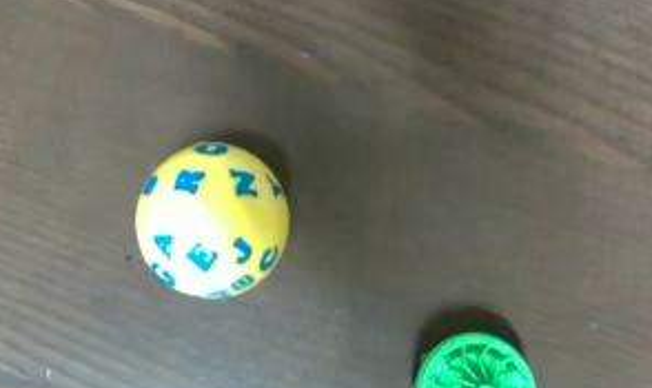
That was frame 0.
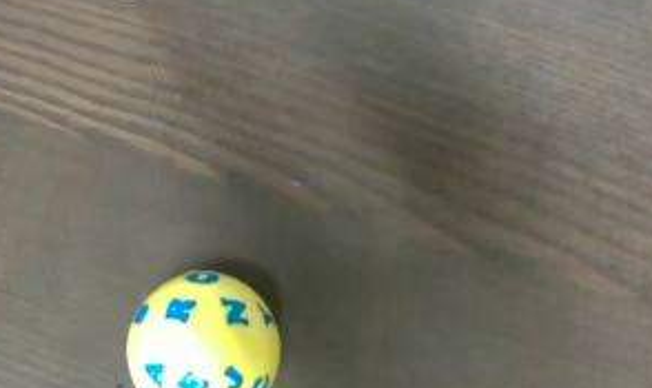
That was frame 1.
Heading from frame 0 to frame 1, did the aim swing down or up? Up.
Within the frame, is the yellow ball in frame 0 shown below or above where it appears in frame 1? Above.
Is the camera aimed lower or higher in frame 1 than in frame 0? Higher.
